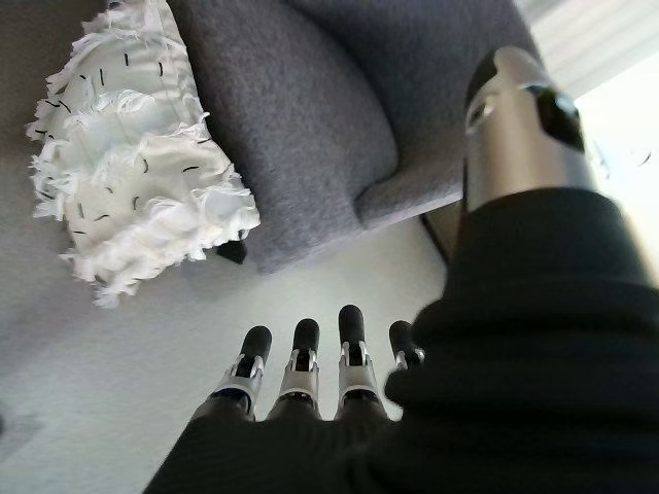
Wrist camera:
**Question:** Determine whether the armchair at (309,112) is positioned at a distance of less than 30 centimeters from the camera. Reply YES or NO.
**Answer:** NO.

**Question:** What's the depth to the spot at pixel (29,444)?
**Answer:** 47.5 centimeters.

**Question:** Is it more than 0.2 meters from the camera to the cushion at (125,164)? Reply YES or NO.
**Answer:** YES.

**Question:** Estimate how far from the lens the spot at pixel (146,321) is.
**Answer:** 64.5 centimeters.

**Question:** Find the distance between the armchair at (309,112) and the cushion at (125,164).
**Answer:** 33.0 centimeters.

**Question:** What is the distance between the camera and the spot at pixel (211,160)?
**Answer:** 46.4 centimeters.

